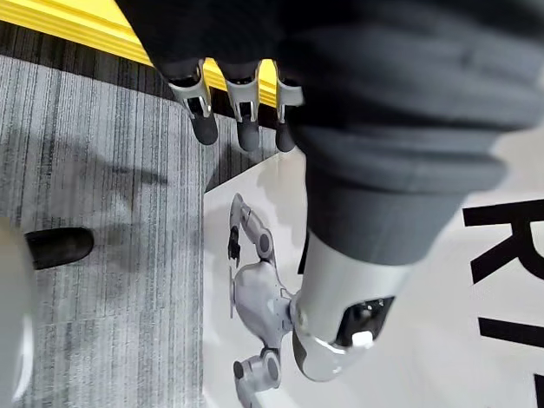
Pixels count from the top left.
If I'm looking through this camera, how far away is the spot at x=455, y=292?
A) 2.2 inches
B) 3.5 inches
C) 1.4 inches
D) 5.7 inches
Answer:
D
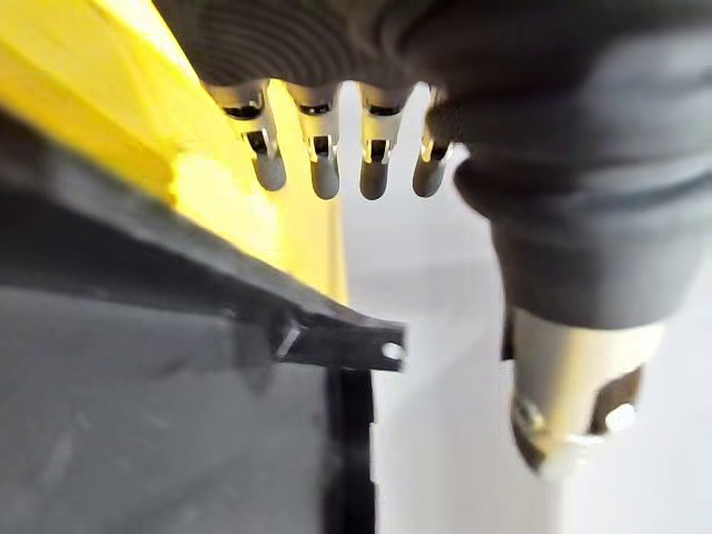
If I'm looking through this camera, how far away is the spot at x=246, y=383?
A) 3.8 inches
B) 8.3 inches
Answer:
A
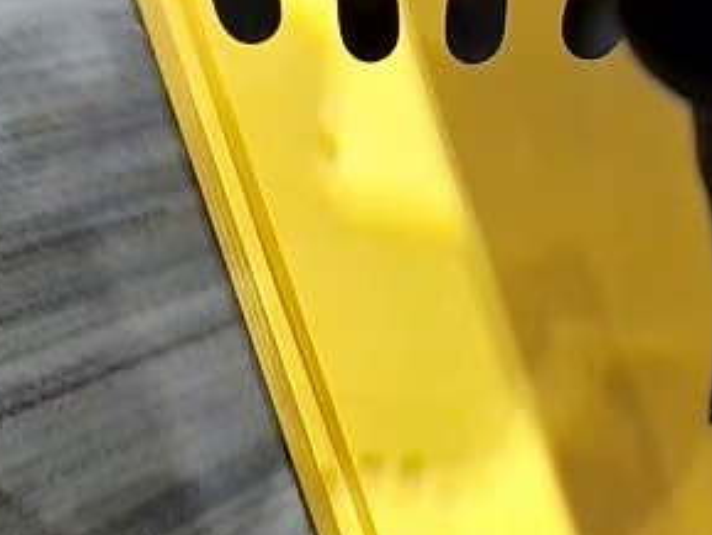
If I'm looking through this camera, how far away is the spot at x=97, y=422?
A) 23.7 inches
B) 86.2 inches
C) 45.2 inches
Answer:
A
